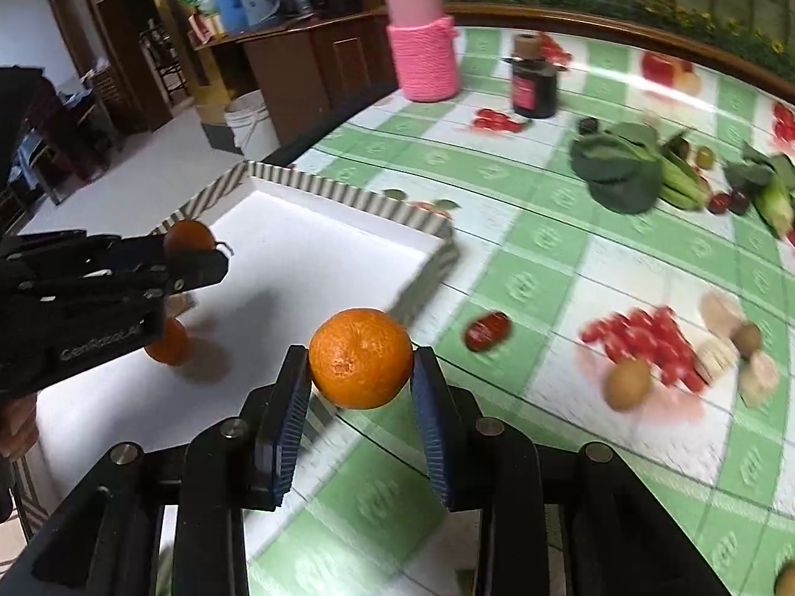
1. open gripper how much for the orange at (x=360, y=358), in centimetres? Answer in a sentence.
In reality, the orange at (x=360, y=358) is 3.1 centimetres wide.
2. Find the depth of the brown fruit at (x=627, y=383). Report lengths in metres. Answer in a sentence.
The z-distance from the camera to the brown fruit at (x=627, y=383) is 0.142 metres.
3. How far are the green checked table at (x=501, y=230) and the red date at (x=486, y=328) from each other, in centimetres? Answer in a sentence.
The real-world distance between the green checked table at (x=501, y=230) and the red date at (x=486, y=328) is approximately 9.4 centimetres.
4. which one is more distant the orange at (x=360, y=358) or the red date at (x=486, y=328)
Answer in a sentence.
Of the pair the orange at (x=360, y=358) and the red date at (x=486, y=328), the one farther out is the red date.
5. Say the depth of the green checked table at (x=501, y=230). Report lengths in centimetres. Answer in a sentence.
The green checked table at (x=501, y=230) appears at a camera distance of 25.8 centimetres.
